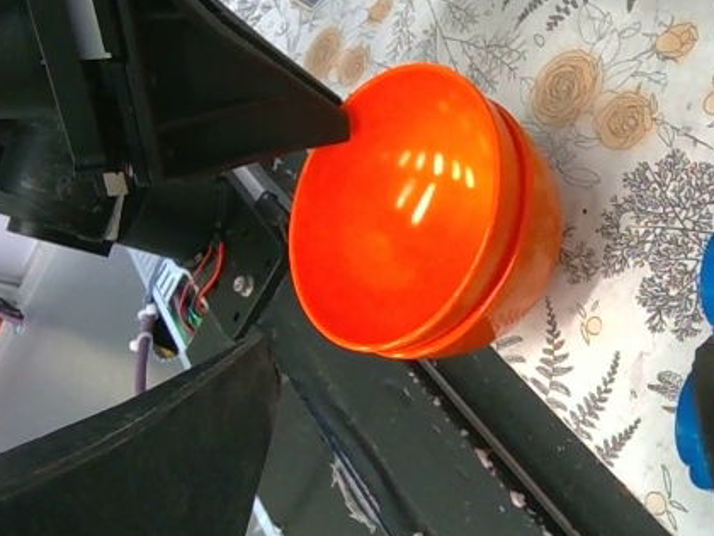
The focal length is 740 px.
<question>Q: distance between the surface at (237, 60) and the surface at (160, 126), in inches?</question>
<answer>It comes to 1.5 inches.</answer>
<question>does the surface at (223, 92) exceed 4.9 inches in distance from the camera</question>
<answer>yes</answer>
<question>What's the distance from my viewpoint to the surface at (544, 424), in inches?</question>
<answer>I'd estimate 11.9 inches.</answer>
